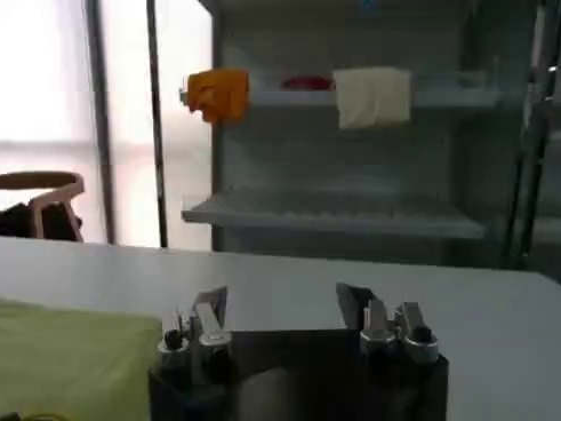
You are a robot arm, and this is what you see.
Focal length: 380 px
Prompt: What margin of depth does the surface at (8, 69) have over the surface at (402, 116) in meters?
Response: 0.90 m

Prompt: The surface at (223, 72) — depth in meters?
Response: 1.09 m

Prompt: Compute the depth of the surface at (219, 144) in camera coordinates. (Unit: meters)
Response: 1.51 m

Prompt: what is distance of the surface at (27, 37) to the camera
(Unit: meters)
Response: 1.86 m

